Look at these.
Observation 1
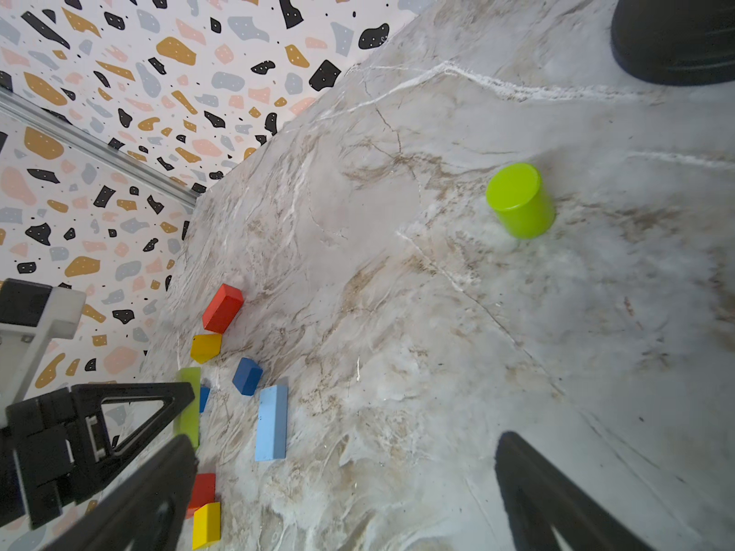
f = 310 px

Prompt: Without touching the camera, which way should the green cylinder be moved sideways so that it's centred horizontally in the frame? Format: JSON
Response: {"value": "left"}

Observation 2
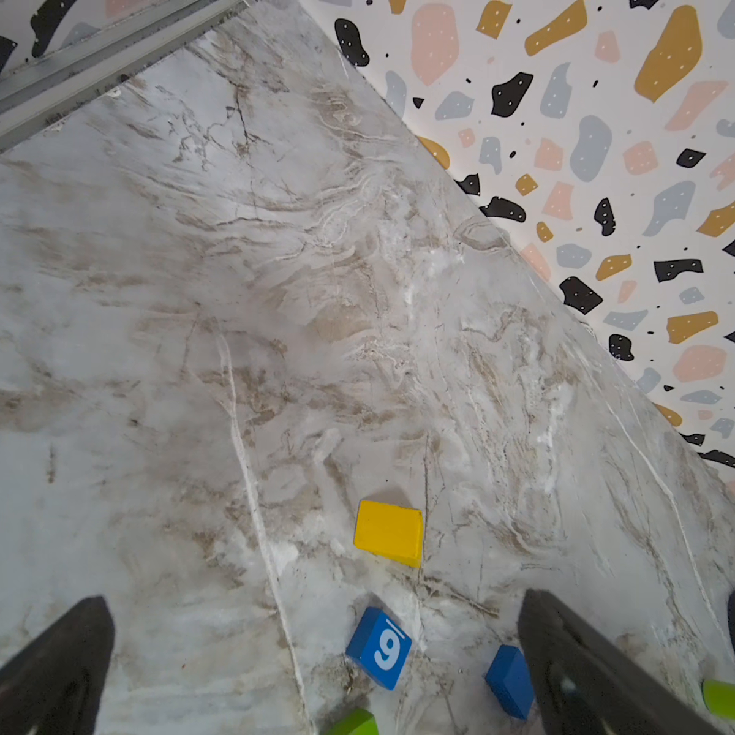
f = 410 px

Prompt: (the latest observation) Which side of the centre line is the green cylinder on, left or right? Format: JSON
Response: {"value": "right"}

